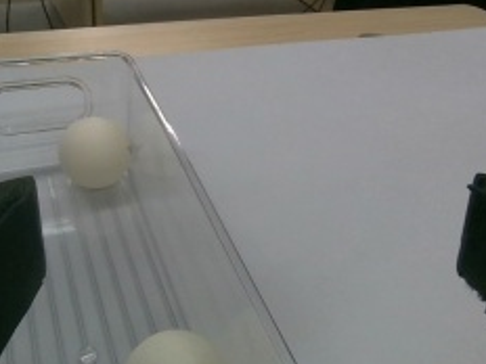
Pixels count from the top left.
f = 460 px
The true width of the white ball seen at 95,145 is 1.5 in.
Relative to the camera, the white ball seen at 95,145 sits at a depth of 9.5 in.
